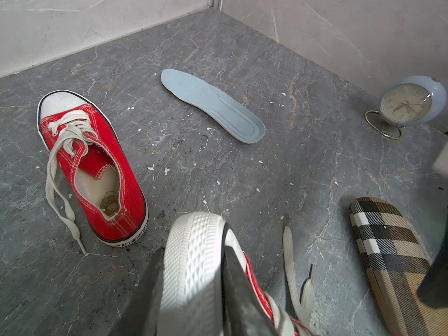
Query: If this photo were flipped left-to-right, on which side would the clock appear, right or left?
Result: Left.
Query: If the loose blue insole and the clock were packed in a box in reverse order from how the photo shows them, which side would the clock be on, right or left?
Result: Left.
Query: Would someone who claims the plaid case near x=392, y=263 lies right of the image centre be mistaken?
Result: No.
